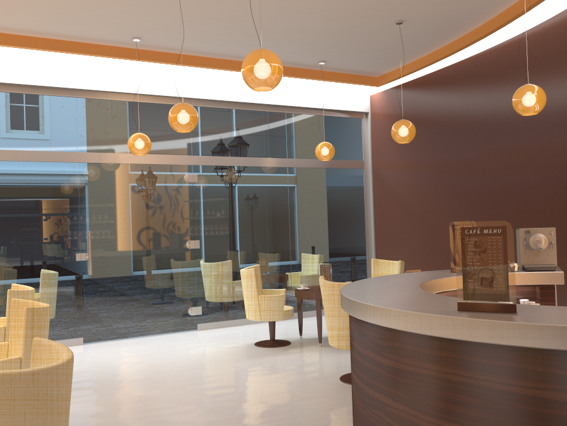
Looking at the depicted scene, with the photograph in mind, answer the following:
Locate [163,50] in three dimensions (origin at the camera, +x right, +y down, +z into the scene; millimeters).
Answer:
(-1655, -2236, 7693)

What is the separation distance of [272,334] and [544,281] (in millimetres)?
3757

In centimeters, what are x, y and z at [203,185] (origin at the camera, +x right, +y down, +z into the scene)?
(-122, -41, 853)

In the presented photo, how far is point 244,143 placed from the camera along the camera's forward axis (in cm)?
888

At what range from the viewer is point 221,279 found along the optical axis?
861 cm

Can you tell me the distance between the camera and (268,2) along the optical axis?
618 cm

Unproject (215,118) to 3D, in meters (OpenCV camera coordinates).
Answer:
(-1.05, -1.46, 8.67)

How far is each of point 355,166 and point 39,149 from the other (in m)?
5.12

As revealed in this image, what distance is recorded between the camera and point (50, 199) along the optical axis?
24.6ft

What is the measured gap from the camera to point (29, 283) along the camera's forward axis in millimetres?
7338

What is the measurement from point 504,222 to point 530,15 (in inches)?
197

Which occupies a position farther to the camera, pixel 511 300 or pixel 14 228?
pixel 14 228

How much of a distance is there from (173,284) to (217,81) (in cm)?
317

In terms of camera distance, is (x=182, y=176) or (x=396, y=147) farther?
(x=396, y=147)

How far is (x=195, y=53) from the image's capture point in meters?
7.91

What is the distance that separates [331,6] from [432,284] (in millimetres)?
3727

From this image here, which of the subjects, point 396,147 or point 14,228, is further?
point 396,147

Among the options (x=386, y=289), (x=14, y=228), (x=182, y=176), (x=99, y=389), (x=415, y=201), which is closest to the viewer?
(x=386, y=289)

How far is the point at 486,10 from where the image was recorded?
6.66 metres

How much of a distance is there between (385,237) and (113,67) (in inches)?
203

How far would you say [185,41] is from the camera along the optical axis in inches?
290

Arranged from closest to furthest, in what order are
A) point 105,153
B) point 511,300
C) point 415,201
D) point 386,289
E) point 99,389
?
1. point 511,300
2. point 386,289
3. point 99,389
4. point 105,153
5. point 415,201

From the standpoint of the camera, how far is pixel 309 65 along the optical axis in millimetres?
8665
